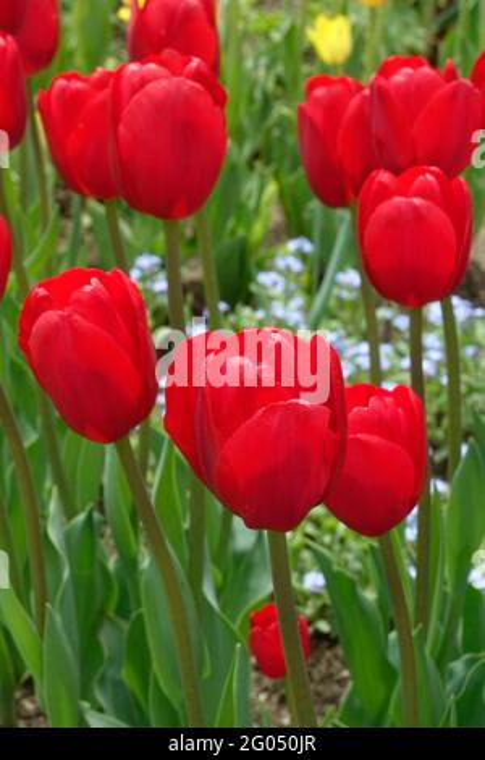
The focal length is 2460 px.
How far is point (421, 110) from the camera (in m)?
1.130
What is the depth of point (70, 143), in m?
1.143
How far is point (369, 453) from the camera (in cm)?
95.7
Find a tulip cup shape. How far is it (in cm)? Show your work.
Location: (259, 421)
Opposite edges: (217, 333), (304, 516)
Apparent span = √((304 − 217)² + (516 − 333)²) = 203 px
Physical span ≈ 7.5 cm
Distance = focal length × physical span / apparent span = 2460 × 7.5 / 203 = 90.9 cm
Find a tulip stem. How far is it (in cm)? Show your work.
Location: (425, 494)
Opposite edges: (416, 309), (425, 629)
Apparent span = √((425 − 416)² + (629 − 309)²) = 320 px
Physical span ≈ 15.1 cm
Distance = focal length × physical span / apparent span = 2460 × 15.1 / 320 = 116.1 cm
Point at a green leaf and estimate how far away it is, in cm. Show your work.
Location: (359, 639)
Opposite edges: (316, 545), (383, 715)
Apparent span = √((383 − 316)² + (715 − 545)²) = 183 px
Physical span ≈ 9.2 cm
Distance = focal length × physical span / apparent span = 2460 × 9.2 / 183 = 123.7 cm
